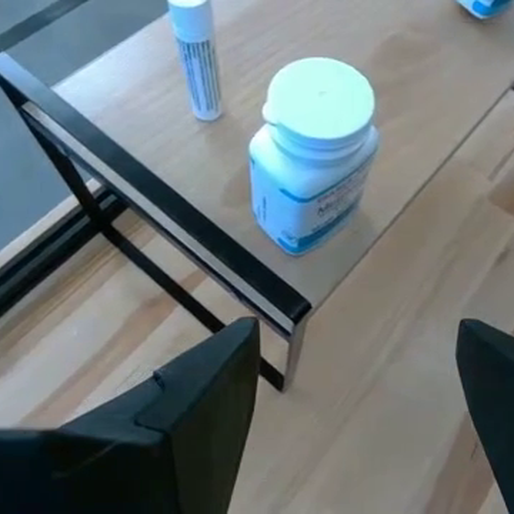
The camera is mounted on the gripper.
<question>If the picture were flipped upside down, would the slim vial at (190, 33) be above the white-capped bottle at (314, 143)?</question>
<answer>no</answer>
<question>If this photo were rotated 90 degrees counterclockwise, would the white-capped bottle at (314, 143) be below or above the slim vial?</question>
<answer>above</answer>
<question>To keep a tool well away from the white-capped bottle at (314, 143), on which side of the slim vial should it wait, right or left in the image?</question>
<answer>left</answer>
